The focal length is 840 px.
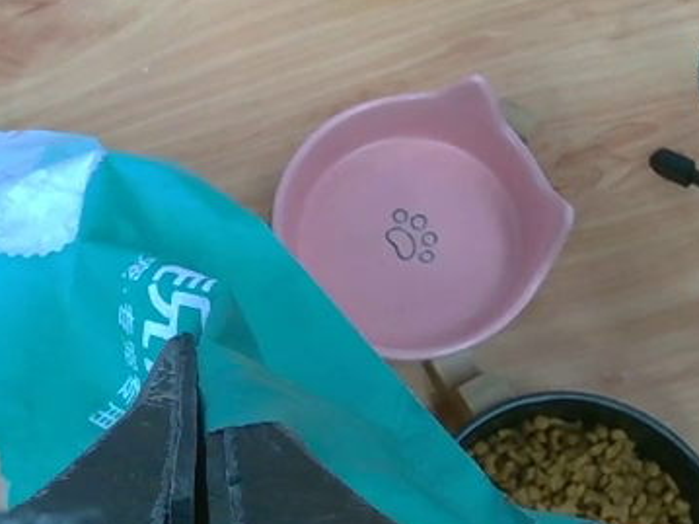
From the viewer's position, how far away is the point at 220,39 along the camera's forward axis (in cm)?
47.9

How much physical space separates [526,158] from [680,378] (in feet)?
0.428

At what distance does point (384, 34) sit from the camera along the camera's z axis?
0.478m

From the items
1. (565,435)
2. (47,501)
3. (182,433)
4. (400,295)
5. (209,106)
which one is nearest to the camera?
(47,501)

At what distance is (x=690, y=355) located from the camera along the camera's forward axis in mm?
433

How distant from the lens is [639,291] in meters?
0.441

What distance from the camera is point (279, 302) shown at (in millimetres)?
187

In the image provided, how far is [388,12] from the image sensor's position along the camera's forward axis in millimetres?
482

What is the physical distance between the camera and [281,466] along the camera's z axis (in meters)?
0.091

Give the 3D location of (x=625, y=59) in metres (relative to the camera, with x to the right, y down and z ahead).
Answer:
(0.143, -0.107, 0.473)

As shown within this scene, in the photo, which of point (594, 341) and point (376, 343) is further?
point (594, 341)

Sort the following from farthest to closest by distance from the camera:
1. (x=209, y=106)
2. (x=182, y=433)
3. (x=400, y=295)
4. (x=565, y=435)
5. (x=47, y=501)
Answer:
(x=209, y=106) > (x=400, y=295) > (x=565, y=435) > (x=182, y=433) > (x=47, y=501)

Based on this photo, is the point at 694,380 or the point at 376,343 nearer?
the point at 376,343

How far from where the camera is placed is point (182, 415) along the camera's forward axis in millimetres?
104

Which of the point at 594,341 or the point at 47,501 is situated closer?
the point at 47,501

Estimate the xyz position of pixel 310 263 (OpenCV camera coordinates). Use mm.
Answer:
(-21, 1, 418)

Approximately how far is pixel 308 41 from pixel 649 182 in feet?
0.635

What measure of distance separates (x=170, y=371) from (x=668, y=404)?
1.165ft

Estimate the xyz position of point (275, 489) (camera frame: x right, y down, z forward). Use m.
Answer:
(-0.008, 0.023, 0.084)

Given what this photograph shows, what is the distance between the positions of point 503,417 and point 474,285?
6.6 cm

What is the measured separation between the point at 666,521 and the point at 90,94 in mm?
361

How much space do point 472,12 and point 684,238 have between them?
0.163 meters

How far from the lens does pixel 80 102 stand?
1.543ft
